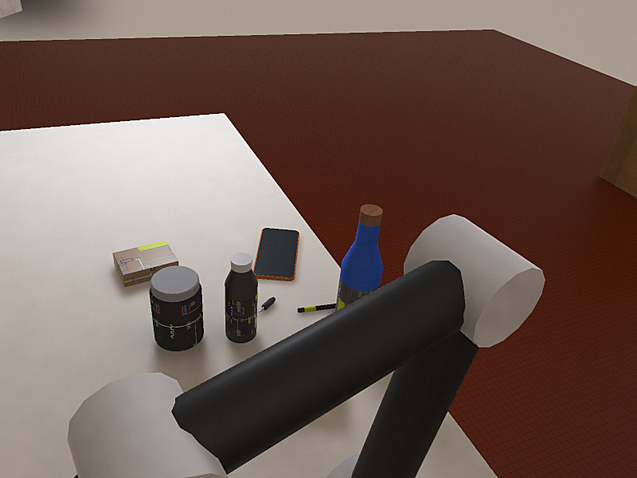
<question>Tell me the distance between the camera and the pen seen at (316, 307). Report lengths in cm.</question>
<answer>88.6cm</answer>
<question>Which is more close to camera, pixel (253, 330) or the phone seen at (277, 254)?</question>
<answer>Pixel (253, 330)</answer>
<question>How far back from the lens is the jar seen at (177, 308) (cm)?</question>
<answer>73.9cm</answer>
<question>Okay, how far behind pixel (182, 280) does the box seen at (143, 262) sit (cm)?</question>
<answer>16.2cm</answer>
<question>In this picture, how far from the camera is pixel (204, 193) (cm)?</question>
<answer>117.0cm</answer>
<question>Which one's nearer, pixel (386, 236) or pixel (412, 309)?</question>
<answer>Pixel (412, 309)</answer>
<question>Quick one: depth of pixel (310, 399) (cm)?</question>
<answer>29.8cm</answer>
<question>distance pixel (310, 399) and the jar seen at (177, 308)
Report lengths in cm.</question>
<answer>48.0cm</answer>
